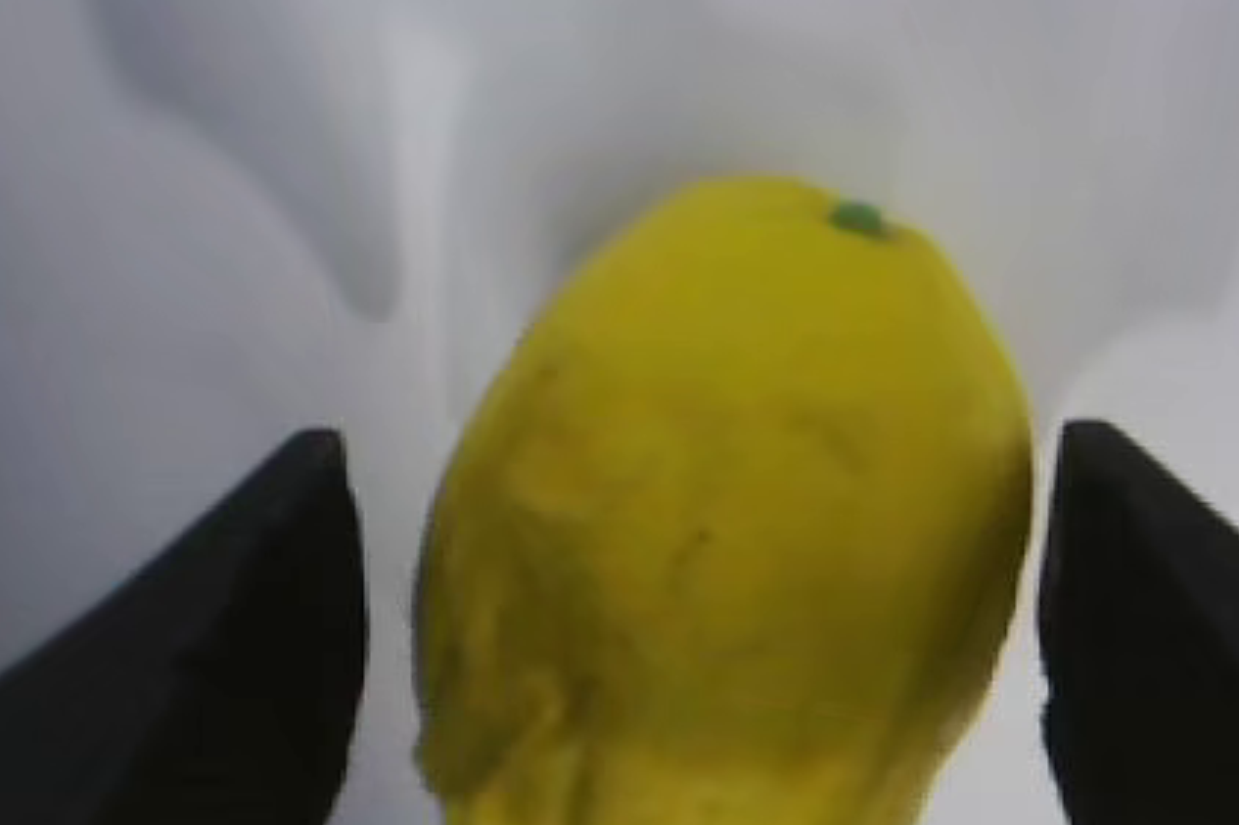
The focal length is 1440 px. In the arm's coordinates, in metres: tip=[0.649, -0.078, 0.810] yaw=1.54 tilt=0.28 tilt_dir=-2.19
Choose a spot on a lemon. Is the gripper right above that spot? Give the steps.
Lemon: at (729, 571)
Where the gripper would land: (691, 524)
Error right in the picture ~ 0.008 m
Error up in the picture ~ 0.009 m (measured parallel to the ground, though from here the point appears below the landing spot)
Picture right, in the arm's axes = (cos(yaw), sin(yaw)) = (cos(1.54), sin(1.54)) = (0.031, 1.000)
Picture up, in the arm's axes = (-sin(yaw), cos(yaw)) = (-1.000, 0.031)
Move = error right * picture right + error up * picture up = 0.008 * (0.031, 1.000) + 0.009 * (-1.000, 0.031) = (-0.009, 0.008) m
New position = tip + move = (0.649, -0.078) + (-0.009, 0.008) = (0.640, -0.070) m
Length of the move = sqrt((-0.009)**2 + 0.008**2) = 0.012 m
Lined up (within 0.02 m)? 0.012 < 0.02, so yes
